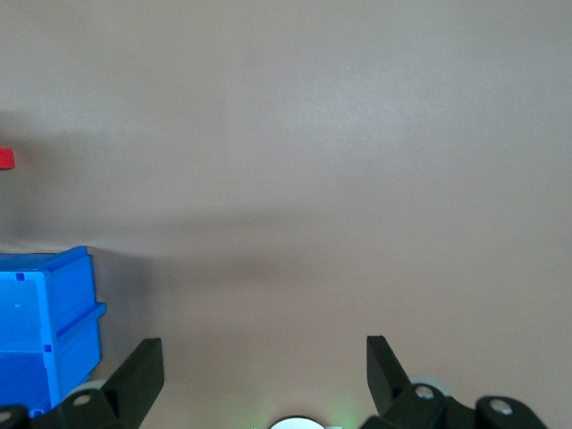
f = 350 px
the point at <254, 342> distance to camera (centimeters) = 68
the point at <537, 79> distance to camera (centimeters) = 57
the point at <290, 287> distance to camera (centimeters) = 66
